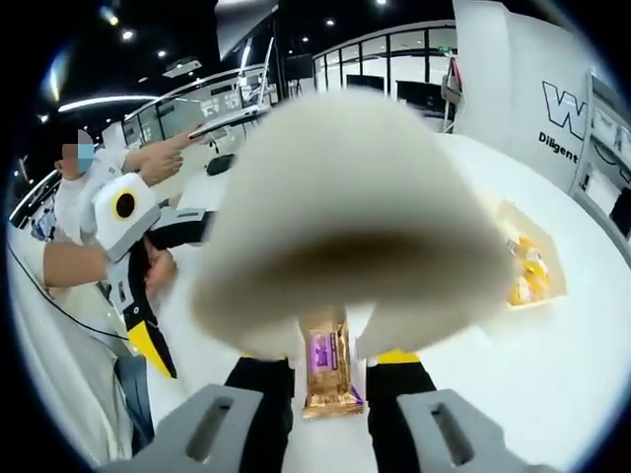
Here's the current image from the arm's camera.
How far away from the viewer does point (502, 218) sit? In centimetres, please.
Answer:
24 centimetres, roughly.
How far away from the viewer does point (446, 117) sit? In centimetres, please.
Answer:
181 centimetres, roughly.
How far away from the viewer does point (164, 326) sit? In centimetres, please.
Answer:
16 centimetres, roughly.
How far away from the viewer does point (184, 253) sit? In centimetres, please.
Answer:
24 centimetres, roughly.
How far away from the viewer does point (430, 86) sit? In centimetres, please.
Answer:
190 centimetres, roughly.
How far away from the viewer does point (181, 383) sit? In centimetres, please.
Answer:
12 centimetres, roughly.
